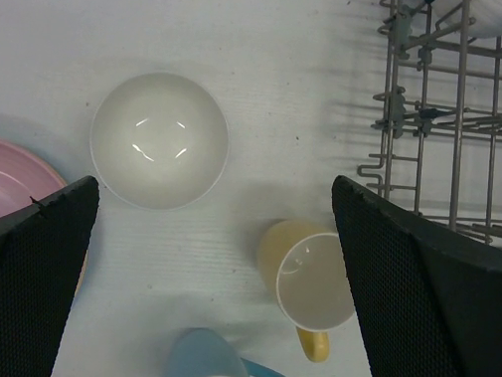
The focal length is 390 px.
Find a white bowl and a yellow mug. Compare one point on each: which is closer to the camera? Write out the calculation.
White bowl: pixel (160, 127), depth ~ 38.5 cm
Yellow mug: pixel (321, 307), depth ~ 34.1 cm
Depths: 34.1 < 38.5
Closer: yellow mug
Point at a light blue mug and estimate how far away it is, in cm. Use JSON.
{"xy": [202, 354], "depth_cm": 33.5}
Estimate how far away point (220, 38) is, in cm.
39.6
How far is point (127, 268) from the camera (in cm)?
38.1
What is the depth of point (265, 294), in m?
0.406
